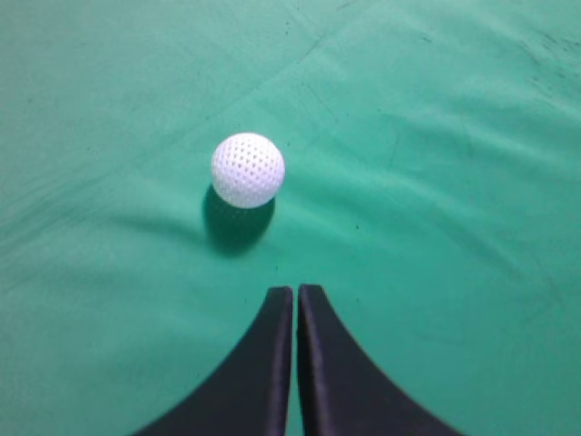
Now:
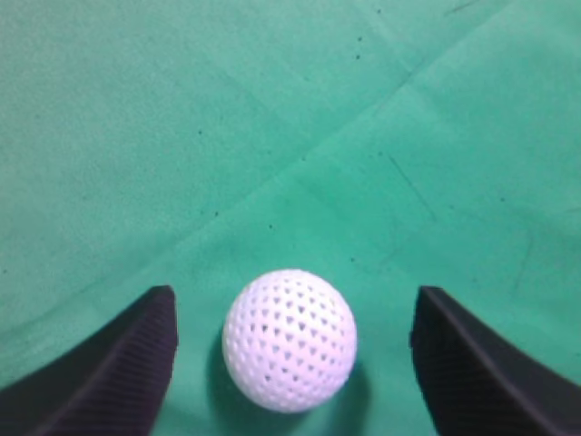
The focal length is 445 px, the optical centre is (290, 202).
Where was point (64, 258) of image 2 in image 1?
[122, 141]
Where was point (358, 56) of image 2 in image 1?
[286, 32]
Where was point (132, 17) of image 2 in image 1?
[161, 15]
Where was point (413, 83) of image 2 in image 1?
[320, 46]
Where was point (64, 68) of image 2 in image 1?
[124, 41]
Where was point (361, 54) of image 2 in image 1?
[289, 31]
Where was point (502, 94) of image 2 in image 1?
[374, 51]
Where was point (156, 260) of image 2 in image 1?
[173, 143]
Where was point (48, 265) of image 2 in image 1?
[113, 145]
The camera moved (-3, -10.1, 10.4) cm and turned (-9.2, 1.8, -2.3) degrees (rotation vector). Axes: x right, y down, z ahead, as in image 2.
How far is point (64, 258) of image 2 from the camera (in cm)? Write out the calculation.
Same point in image 1: (122, 141)
Lens distortion: small
Without the rotation = (122, 141) rotated by (9.2, -1.8, 2.3) degrees = (103, 57)
Disparity in y = 57 - 258 = -201 px
Pixels from centre = 57 - 202 = -145 px
Depth = (focal length * move down - pixels from centre * move ahead) / disparity = (445 * (-10.1) - (-145) * 10.4) / (-201) = (-4494.5 - (-1508)) / (-201) = -2986.5 / (-201) = 14.9 cm
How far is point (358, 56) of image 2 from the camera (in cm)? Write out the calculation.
Same point in image 1: (286, 32)
Lens distortion: small
Without the rotation = (286, 32) rotated by (9.2, -1.8, 2.3) degrees = (280, -56)
Disparity in y = -56 - 56 = -112 px
Pixels from centre = -56 - 202 = -258 px
Depth = (focal length * move down - pixels from centre * move ahead) / disparity = (445 * (-10.1) - (-258) * 10.4) / (-112) = (-4494.5 - (-2683.2)) / (-112) = -1811.3 / (-112) = 16.2 cm
